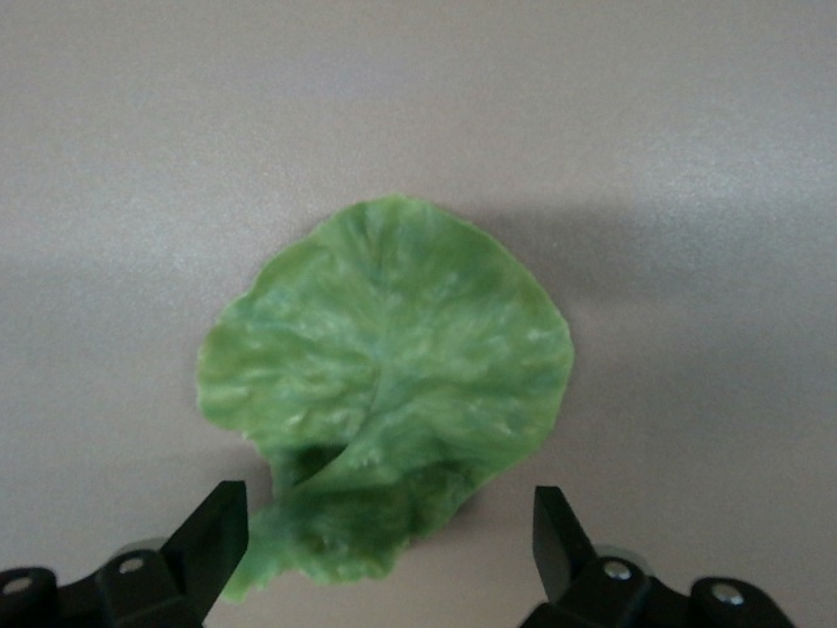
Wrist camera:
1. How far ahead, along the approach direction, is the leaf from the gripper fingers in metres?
0.010 m
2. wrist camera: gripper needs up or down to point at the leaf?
Up
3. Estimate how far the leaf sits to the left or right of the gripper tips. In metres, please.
Left 0.002 m
